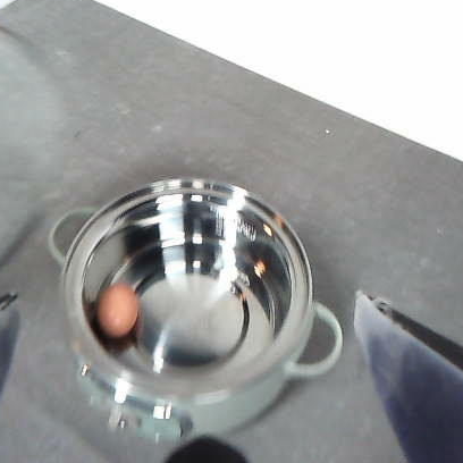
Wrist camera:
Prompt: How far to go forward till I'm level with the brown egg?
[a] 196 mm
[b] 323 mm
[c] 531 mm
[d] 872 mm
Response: b

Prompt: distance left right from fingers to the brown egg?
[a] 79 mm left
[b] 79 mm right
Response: a

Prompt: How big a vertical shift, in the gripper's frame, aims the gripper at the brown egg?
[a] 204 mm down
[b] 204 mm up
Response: a

